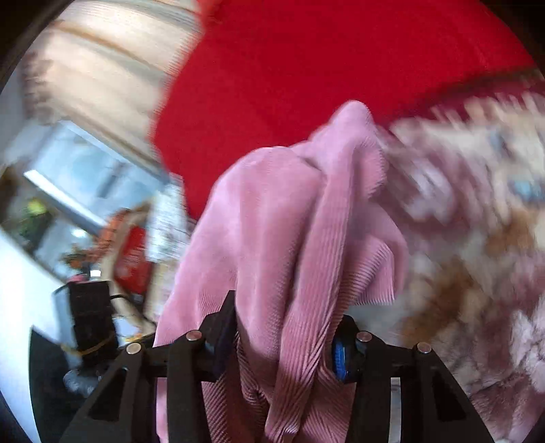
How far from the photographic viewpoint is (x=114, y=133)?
93.7 cm

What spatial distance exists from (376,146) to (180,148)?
0.766m

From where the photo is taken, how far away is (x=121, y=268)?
73.2 centimetres

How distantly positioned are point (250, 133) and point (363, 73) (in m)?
0.294

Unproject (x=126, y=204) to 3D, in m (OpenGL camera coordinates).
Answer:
(-0.957, 0.228, -1.076)

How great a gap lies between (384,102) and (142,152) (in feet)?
4.623

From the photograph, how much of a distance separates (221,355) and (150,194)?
1.420m

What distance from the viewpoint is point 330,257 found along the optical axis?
0.088 meters

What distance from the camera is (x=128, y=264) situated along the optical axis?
76.0cm

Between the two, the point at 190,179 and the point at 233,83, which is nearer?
the point at 233,83

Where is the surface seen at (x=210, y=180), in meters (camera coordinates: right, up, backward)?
(-0.210, 0.191, -0.626)

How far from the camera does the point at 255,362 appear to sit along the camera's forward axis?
0.087 meters

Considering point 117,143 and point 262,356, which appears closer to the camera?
point 262,356

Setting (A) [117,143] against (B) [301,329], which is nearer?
(B) [301,329]

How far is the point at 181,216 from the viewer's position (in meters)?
0.768

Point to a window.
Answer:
(68, 177)

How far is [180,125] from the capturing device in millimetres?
611

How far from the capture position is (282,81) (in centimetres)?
33.6
